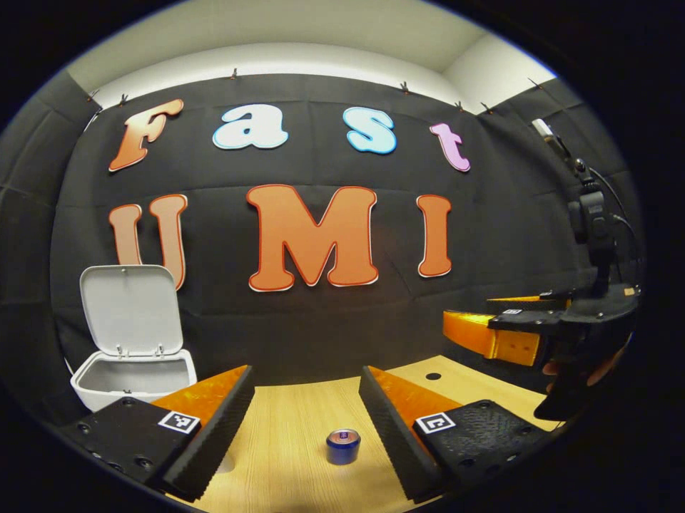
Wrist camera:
The spot at pixel (195,128) — depth?
a: 116 cm b: 56 cm c: 39 cm d: 81 cm
Answer: b
distance camera the wooden desktop at (291,427)
a: 19 cm b: 42 cm
Answer: b
the depth at the spot at pixel (120,348)?
a: 13 cm b: 26 cm c: 3 cm d: 7 cm
Answer: b
Distance of the wooden desktop at (291,427) relative to the spot at pixel (120,348)?
a: 28 cm b: 78 cm c: 47 cm
Answer: c
Can you tell me whether the white garbage bin at (133,377) or the spot at pixel (446,115) is closer to the camera?
a: the white garbage bin at (133,377) b: the spot at pixel (446,115)
Answer: a
Say the depth of the spot at pixel (346,169).
a: 69 cm b: 31 cm
Answer: a
Can you tell if the spot at pixel (310,163) is closer to the camera than the spot at pixel (491,204)?
a: Yes b: No
Answer: a
